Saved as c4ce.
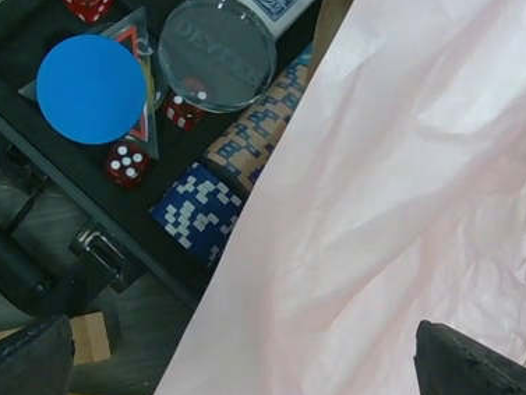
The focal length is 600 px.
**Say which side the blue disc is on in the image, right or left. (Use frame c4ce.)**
Left.

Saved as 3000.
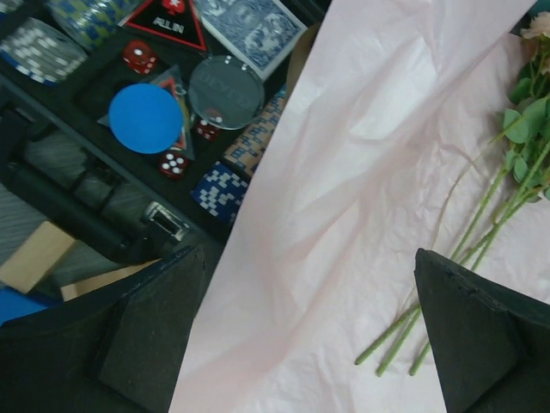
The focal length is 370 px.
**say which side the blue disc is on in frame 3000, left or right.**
Left.

